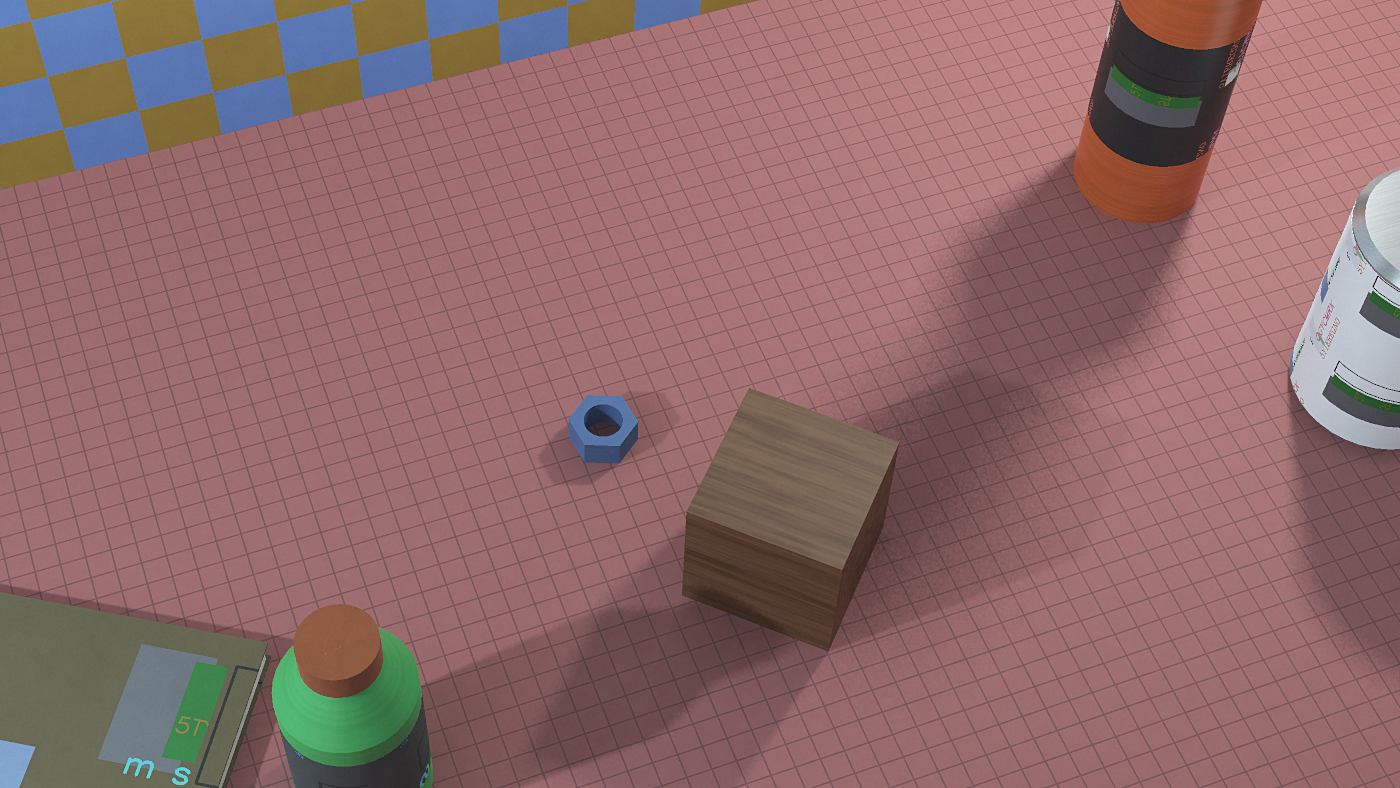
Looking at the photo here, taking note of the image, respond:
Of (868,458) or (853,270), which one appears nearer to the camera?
(868,458)

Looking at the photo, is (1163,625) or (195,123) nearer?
(1163,625)

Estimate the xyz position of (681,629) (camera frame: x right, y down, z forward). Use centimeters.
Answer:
(-0.7, 9.5, 90.1)

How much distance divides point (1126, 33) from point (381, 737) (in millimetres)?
438

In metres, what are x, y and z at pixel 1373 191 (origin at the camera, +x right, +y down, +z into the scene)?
(0.273, -0.082, 0.903)

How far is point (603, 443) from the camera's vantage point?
0.94m

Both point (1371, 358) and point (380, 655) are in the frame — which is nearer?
point (380, 655)

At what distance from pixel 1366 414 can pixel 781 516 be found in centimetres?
26.7

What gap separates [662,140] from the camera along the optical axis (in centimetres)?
105.2

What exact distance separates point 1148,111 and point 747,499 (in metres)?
0.27

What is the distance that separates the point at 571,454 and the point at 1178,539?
0.848ft

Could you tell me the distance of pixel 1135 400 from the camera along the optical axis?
974 millimetres

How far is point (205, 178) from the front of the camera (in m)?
1.03

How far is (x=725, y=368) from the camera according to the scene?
0.98 meters

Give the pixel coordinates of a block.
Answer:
[787, 518]

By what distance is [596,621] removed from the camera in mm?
901

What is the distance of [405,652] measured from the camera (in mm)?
802

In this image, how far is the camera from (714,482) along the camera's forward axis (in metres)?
0.86
